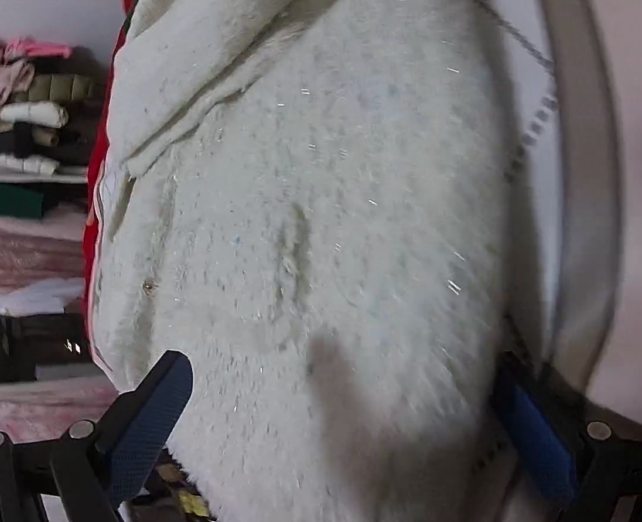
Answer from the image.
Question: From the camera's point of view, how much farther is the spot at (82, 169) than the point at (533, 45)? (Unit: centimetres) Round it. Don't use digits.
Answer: One hundred thirty centimetres

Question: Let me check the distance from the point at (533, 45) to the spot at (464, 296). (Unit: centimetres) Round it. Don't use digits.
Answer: Eight centimetres

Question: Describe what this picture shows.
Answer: A fuzzy white fabric item with shiny flecks fills the middle of the view between two black gripper fingers with blue pads, with clothes and shelves in the background at the left.

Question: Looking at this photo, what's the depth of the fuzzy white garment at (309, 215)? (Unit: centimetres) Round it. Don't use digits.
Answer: Fifteen centimetres

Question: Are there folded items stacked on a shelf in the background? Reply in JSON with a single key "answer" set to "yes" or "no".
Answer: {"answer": "yes"}

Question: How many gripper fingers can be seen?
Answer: Two fingers

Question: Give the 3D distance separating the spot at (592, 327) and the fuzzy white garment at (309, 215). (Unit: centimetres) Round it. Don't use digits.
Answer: Eleven centimetres

